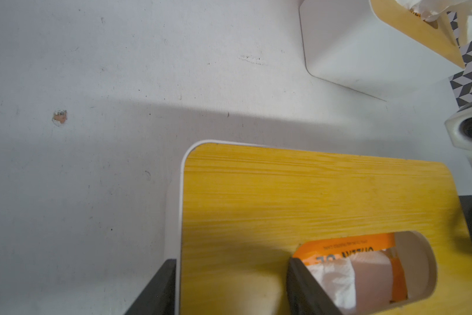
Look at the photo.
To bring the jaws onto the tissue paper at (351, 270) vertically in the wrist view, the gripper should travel 2.2cm down.
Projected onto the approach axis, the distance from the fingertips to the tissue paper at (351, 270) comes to 1.2cm.
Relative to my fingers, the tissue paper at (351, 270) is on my right.
